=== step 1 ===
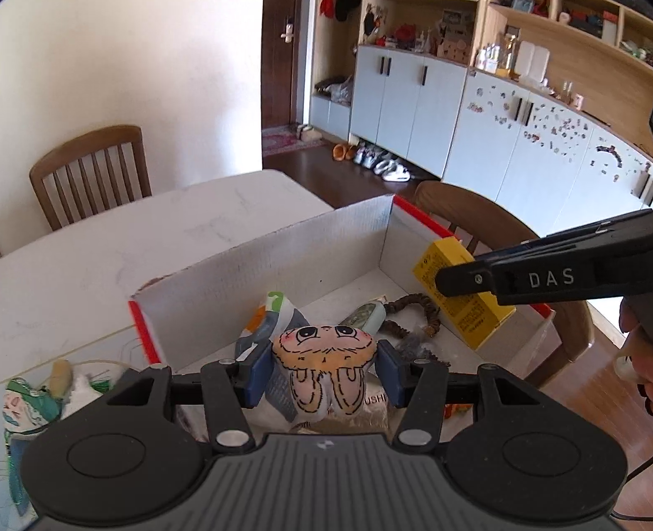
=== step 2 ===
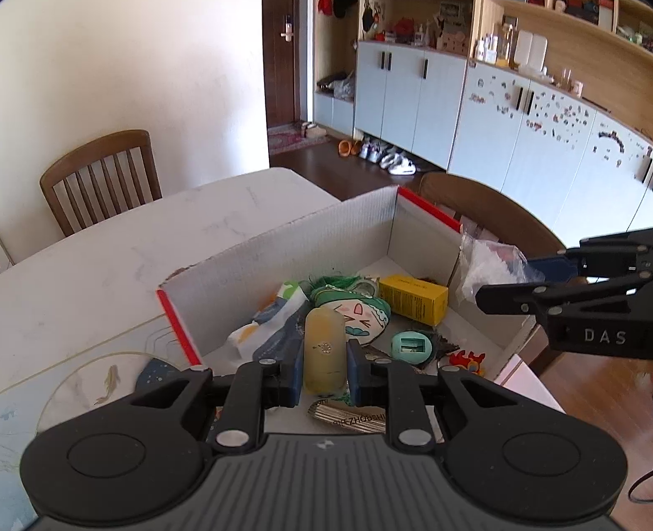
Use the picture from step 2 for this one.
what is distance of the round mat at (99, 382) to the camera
Approximately 26.0 cm.
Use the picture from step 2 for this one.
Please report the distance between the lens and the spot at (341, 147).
Close to 253.2 cm.
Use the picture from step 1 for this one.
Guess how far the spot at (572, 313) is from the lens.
35.9 cm.
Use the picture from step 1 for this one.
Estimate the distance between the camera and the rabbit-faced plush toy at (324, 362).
12.6 cm from the camera.
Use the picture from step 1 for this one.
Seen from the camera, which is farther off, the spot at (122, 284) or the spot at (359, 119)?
The spot at (359, 119) is further.
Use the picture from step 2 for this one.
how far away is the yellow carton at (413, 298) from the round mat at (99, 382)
Somewhere around 35.7 cm.
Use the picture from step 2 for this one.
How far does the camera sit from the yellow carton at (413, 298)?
Around 30.2 cm.
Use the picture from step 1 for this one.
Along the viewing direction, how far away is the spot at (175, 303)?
Estimated at 22.7 cm.
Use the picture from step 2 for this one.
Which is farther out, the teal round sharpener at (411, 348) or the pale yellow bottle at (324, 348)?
Looks like the teal round sharpener.
